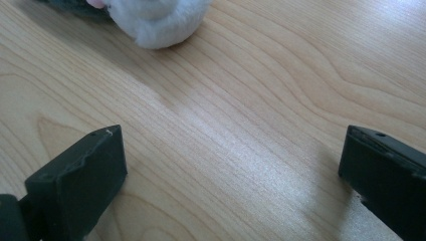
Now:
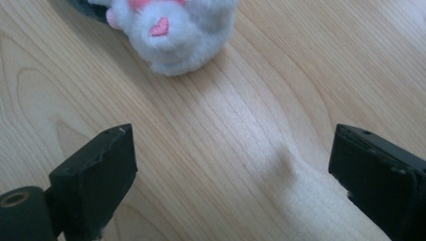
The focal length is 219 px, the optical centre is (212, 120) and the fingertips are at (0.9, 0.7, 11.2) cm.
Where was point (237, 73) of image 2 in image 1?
[226, 43]
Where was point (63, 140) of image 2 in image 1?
[45, 136]
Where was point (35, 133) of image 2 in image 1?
[11, 134]
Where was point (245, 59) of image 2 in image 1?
[231, 30]
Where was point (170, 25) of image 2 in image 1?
out of view
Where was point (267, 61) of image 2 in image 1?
[253, 28]
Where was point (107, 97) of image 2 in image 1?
[93, 86]
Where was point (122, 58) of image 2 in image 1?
[106, 50]
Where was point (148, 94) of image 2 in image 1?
[137, 76]
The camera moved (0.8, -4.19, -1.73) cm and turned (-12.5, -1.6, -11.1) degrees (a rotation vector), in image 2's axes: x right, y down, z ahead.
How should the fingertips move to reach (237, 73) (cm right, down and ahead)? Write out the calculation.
In image 1: (226, 43)
Lens distortion: small
Corrected for the turn = (226, 43) rotated by (12.5, 1.6, 11.1) degrees = (255, -11)
Disparity in y = -11 − 73 = -84 px
Pixels from centre = -11 − 120 = -131 px
Depth = (focal length × move down − pixels from centre × move ahead) ÷ disparity = (219 × (-4.19) − (-131) × (-1.73)) ÷ (-84) = (-917.61 − 226.63) ÷ (-84) = -1144.24 ÷ (-84) = 13.6 cm
Right of the camera = (x − centre x) × depth ÷ focal length = (237 − 212) × 13.6 ÷ 219 = 1.6 cm
Down from the camera = (y − centre y) × depth ÷ focal length = (73 − 120) × 13.6 ÷ 219 = -2.9 cm
Offset = (right, down, depth) − fingertips = (1.6, -2.9, 13.6) − (0.9, 0.7, 11.2) = (0.7, -3.6, 2.4) cm
Between the fingers? no
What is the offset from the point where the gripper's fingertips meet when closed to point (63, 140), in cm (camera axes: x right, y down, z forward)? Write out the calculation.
In image 1: (45, 136)
Lens distortion: small
Corrected for the turn = (45, 136) rotated by (12.5, 1.6, 11.1) degrees = (55, 56)
Disparity in y = 56 − 140 = -84 px
Pixels from centre = 56 − 120 = -64 px
Depth = (focal length × move down − pixels from centre × move ahead) ÷ disparity = (219 × (-4.19) − (-64) × (-1.73)) ÷ (-84) = (-917.61 − 110.72) ÷ (-84) = -1028.33 ÷ (-84) = 12.2 cm
Right of the camera = (x − centre x) × depth ÷ focal length = (63 − 212) × 12.2 ÷ 219 = -8.3 cm
Down from the camera = (y − centre y) × depth ÷ focal length = (140 − 120) × 12.2 ÷ 219 = 1.1 cm
Offset = (right, down, depth) − fingertips = (-8.3, 1.1, 12.2) − (0.9, 0.7, 11.2) = (-9.2, 0.4, 1.0) cm
Between the fingers? no
